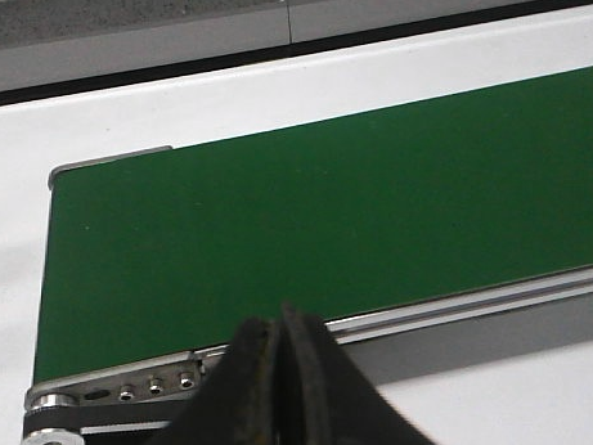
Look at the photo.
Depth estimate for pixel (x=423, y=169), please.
Roughly 0.370 m
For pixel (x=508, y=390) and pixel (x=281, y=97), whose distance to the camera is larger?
Pixel (x=281, y=97)
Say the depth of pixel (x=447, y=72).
Roughly 0.545 m
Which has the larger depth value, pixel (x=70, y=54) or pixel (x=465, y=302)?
Pixel (x=70, y=54)
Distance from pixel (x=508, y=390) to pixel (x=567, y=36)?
Roughly 0.358 m
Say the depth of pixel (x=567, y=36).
Roughly 0.566 m
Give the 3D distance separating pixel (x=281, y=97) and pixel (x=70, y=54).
Roughly 0.189 m
